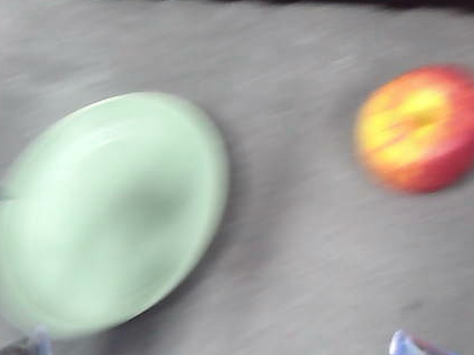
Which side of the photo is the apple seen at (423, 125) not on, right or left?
left
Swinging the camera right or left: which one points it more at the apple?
right
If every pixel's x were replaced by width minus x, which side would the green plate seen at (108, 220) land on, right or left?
right
